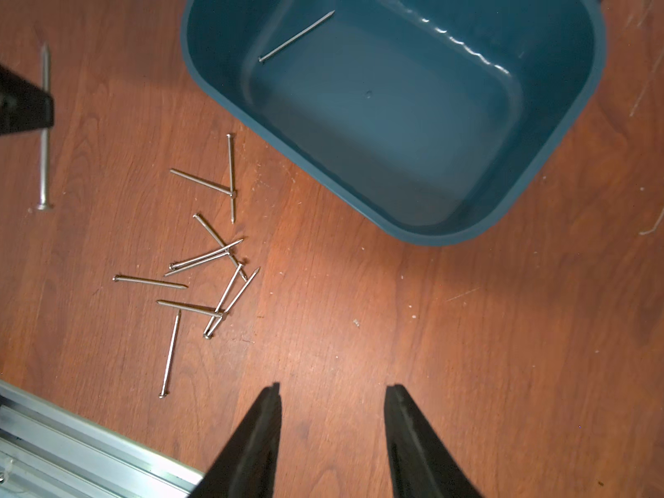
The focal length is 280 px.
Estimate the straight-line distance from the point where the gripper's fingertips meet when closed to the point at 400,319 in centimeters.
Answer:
13.5

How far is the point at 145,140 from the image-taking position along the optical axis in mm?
266

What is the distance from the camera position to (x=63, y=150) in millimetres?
280

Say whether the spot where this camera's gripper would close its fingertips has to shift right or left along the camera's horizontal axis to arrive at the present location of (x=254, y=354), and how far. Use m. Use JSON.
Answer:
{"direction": "left", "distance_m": 0.069}

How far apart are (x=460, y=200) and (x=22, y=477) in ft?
1.53

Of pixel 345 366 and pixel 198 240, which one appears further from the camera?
pixel 198 240

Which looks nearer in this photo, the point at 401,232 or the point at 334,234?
the point at 401,232

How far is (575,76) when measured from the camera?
150 mm

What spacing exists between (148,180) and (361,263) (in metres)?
0.21

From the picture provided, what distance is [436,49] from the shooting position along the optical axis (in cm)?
21.7

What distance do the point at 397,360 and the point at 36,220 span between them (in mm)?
367

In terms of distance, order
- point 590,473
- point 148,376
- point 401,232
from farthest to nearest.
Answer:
point 148,376
point 590,473
point 401,232

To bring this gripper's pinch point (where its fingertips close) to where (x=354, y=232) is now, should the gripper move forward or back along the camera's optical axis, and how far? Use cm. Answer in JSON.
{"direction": "forward", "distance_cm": 13.3}

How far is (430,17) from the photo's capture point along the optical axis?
0.700 feet

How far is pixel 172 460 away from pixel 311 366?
0.15m

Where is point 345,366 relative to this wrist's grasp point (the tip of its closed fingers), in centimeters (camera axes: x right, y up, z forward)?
(0.8, -3.9, 13.2)

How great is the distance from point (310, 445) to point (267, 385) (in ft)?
0.18

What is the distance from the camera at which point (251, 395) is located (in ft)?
0.79

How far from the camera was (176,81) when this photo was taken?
26.1 cm

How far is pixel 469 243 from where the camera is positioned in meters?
0.21

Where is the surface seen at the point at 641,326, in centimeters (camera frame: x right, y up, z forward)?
(21.7, -5.1, 19.1)

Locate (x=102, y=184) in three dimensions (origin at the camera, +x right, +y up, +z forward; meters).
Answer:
(-0.219, 0.058, 0.272)

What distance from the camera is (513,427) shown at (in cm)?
20.4

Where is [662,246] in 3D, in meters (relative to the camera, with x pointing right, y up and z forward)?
(0.231, 0.002, 0.190)

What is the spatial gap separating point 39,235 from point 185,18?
249 millimetres

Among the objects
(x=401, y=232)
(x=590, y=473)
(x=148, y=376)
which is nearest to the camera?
(x=401, y=232)

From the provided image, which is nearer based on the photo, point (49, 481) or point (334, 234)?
point (334, 234)
